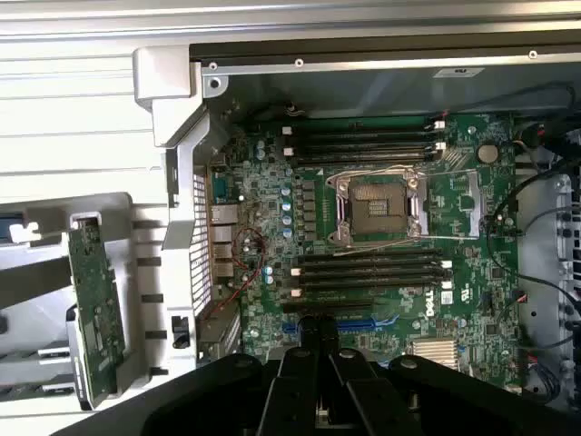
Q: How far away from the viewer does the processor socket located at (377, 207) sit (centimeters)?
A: Estimated at 35.7 cm.
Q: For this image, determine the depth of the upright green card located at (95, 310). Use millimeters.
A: That's 316 mm.
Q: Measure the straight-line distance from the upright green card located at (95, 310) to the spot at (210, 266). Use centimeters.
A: ~10.8 cm
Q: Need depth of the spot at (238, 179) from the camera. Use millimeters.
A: The camera is 357 mm from the spot at (238, 179).
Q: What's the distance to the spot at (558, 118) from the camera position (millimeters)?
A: That's 344 mm.
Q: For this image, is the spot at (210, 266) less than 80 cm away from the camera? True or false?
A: true
